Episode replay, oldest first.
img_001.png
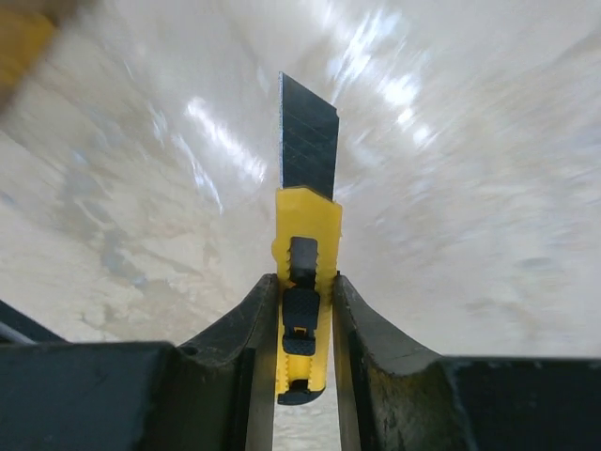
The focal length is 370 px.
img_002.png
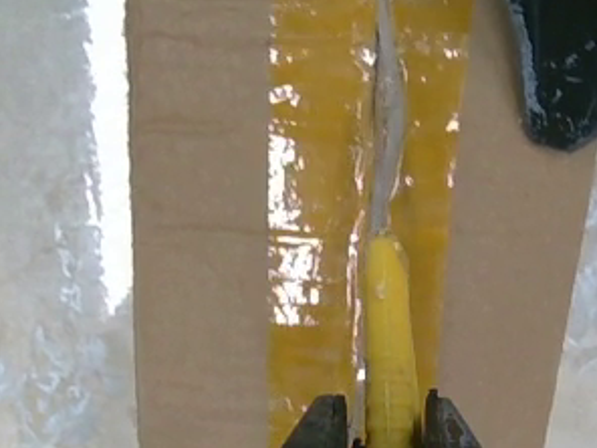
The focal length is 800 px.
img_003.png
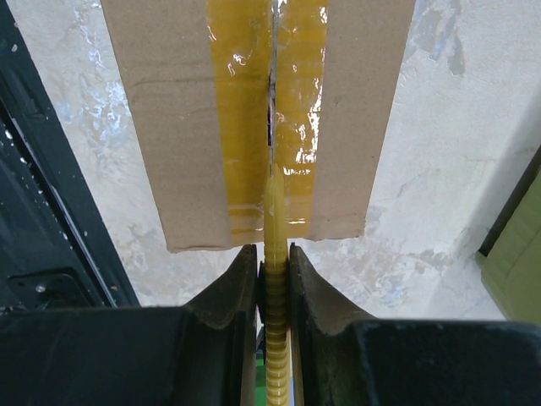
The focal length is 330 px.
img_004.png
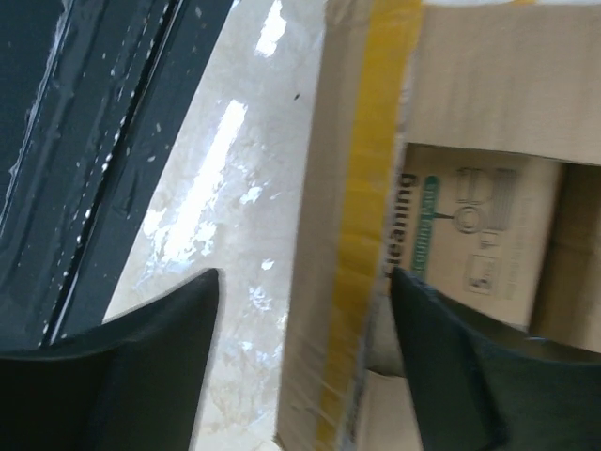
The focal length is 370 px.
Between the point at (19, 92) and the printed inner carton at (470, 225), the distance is 328 millimetres.
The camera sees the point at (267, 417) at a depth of 341 millimetres.
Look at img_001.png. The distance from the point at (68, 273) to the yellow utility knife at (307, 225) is 202 millimetres.
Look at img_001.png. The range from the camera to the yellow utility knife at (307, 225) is 119 millimetres.
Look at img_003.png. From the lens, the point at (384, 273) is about 444 millimetres away.
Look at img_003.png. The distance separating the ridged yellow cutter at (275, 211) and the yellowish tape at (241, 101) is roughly 48 millimetres.
